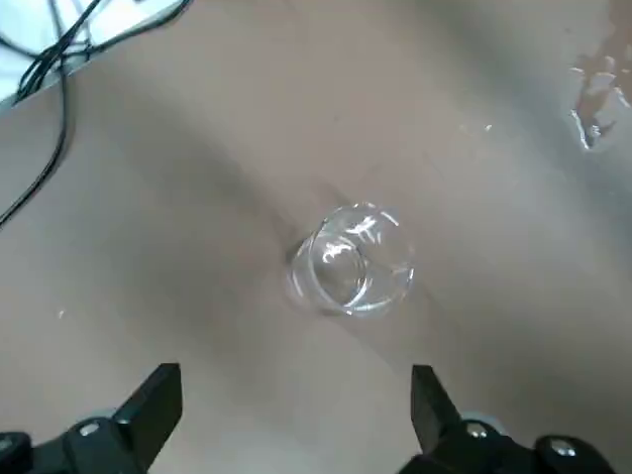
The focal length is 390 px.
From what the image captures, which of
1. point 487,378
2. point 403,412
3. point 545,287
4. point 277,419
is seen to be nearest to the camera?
point 277,419

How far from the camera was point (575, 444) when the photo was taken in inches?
3.41

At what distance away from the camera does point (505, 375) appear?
1.517 ft

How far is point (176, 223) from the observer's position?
415 mm

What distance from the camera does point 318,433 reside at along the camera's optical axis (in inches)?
16.03

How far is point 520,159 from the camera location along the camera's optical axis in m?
0.52

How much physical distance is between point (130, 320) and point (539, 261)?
0.49 metres

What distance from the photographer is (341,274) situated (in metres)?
0.44

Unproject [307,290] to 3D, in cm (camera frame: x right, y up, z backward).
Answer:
(-0.9, -6.0, -43.1)

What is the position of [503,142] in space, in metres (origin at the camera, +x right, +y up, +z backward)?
(0.250, 0.126, -0.520)

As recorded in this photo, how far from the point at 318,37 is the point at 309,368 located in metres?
0.40

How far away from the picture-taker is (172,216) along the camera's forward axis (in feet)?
1.36

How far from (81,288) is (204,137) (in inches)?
7.94

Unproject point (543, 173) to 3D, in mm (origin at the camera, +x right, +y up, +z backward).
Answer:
(309, 86, -526)

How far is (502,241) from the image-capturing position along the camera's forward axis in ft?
1.62

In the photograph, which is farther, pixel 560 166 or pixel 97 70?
pixel 560 166

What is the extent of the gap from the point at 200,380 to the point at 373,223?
0.834ft

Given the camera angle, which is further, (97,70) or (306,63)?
(306,63)

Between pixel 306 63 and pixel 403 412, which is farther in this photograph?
pixel 306 63

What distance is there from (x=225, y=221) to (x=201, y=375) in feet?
0.53

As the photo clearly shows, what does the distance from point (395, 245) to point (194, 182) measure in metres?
0.24

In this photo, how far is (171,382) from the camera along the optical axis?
0.429 feet

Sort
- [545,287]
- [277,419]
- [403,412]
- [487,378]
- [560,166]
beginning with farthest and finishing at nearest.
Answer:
[560,166] > [545,287] > [487,378] > [403,412] > [277,419]
